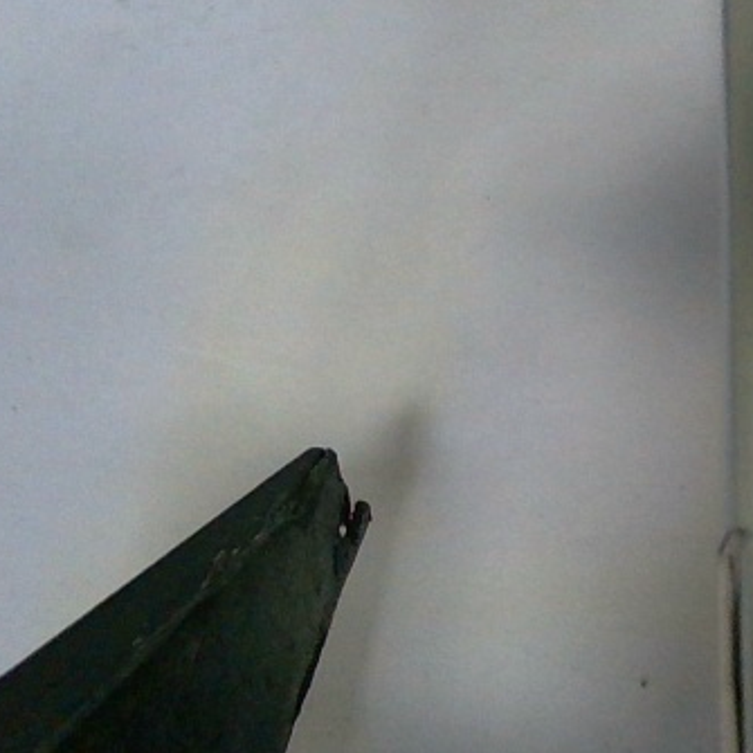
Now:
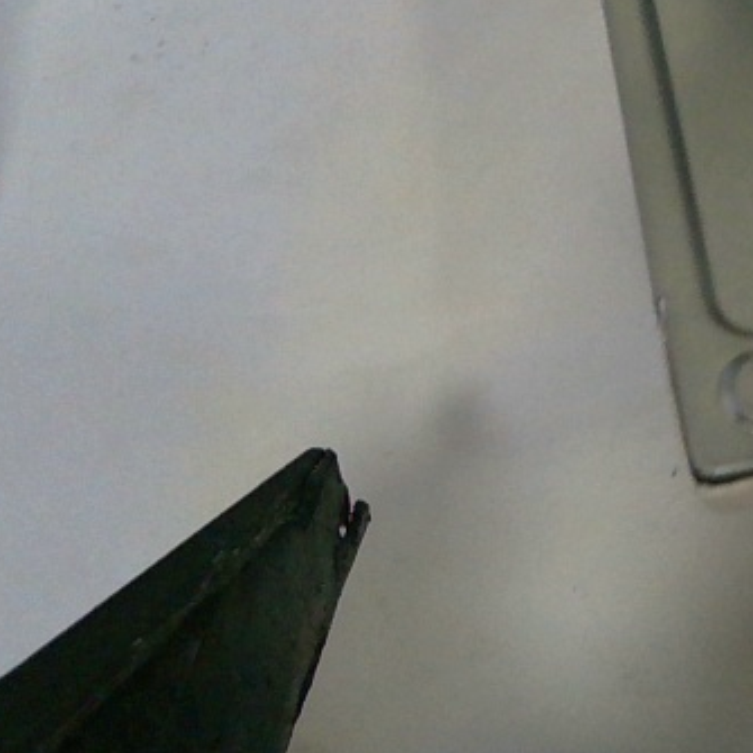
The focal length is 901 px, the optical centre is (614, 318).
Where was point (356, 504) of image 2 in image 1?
on the gripper
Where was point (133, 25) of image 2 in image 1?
out of view
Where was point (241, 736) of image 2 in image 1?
on the gripper
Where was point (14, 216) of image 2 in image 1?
out of view
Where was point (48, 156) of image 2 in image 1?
out of view
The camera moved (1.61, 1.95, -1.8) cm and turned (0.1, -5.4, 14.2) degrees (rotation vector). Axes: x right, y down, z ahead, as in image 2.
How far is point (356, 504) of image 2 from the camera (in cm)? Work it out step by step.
Same point in image 1: it moves with the camera, so can't triangulate
Estimated depth ≈ 13.4 cm
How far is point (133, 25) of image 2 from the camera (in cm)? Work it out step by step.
Same point in image 1: out of view, so can't triangulate
Estimated depth ≈ 20.1 cm
